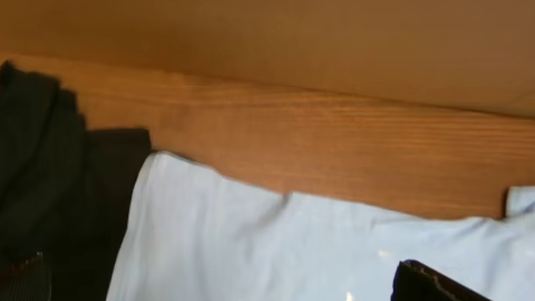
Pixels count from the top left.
What is the remaining forward travel for the fingers to reach the shirt at pixel x=255, y=268 (mm)? No need to be exact. Answer in a sentence.
Answer: The axial distance from the jaws to the shirt at pixel x=255, y=268 is 220 mm.
lateral offset of the shirt at pixel x=255, y=268 from the gripper fingers (mm)? No need to be exact. Answer in a sentence.
Answer: Measured sideways from the fingers, the position of the shirt at pixel x=255, y=268 is 36 mm to the right.
